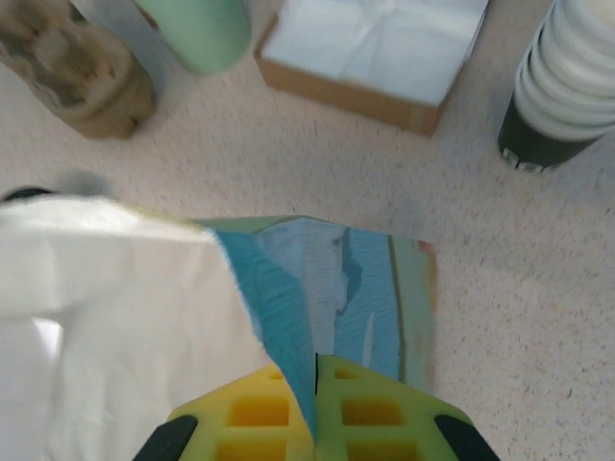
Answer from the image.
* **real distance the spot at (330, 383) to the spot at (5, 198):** 468 millimetres
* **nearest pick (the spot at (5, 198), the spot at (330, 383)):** the spot at (330, 383)
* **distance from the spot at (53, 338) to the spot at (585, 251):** 553 millimetres
